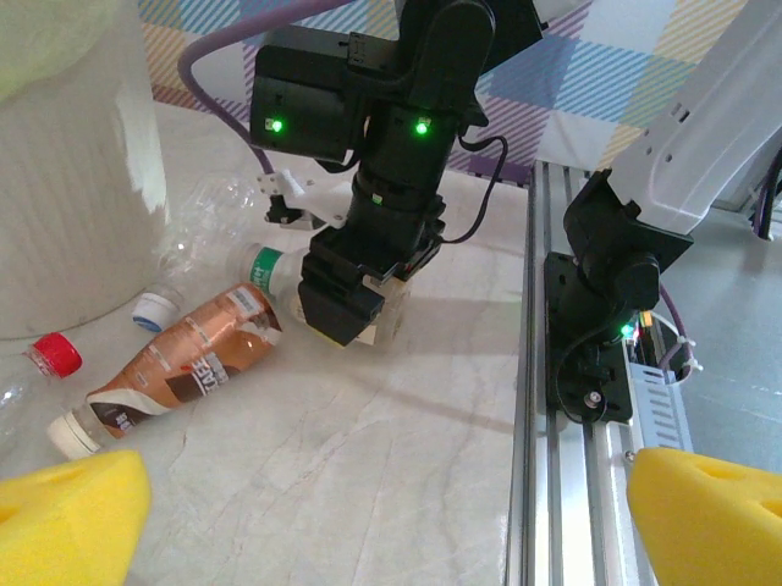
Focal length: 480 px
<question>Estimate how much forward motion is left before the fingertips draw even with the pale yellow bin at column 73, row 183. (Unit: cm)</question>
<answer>Roughly 24.5 cm ahead of the tips.</answer>
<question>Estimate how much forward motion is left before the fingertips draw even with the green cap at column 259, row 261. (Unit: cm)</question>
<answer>Roughly 31.9 cm ahead of the tips.</answer>
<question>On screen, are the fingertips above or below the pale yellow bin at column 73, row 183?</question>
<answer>In the picture, the fingertips are below the pale yellow bin at column 73, row 183.</answer>
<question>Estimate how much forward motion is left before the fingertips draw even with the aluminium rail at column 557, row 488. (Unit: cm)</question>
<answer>Roughly 18.3 cm ahead of the tips.</answer>
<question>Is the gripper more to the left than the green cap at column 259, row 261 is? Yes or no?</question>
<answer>no</answer>
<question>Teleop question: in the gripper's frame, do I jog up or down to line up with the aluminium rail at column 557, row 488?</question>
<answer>Shift down.</answer>
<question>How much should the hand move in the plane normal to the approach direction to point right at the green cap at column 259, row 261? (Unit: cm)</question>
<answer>It's 10.8 cm left and 8.5 cm down.</answer>
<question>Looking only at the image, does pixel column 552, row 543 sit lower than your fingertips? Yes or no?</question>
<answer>Yes.</answer>
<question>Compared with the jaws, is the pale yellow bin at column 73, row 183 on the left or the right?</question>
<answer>That's left.</answer>
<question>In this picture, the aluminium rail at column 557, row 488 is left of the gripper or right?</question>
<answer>Confirmed: right.</answer>
